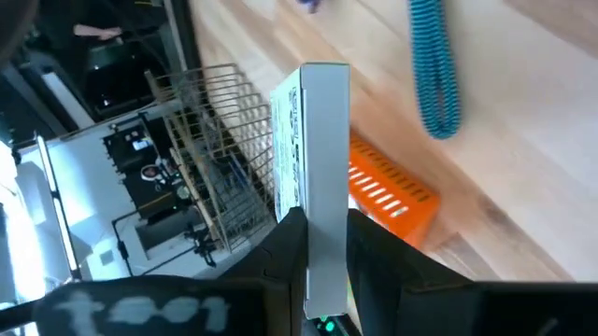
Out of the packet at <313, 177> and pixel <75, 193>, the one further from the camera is pixel <75, 193>.
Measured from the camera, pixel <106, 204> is 3.78 m away.
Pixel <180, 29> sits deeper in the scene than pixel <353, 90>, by 0.33 m.
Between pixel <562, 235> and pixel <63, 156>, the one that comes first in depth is pixel <562, 235>.
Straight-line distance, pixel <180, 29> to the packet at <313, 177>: 0.62 m.
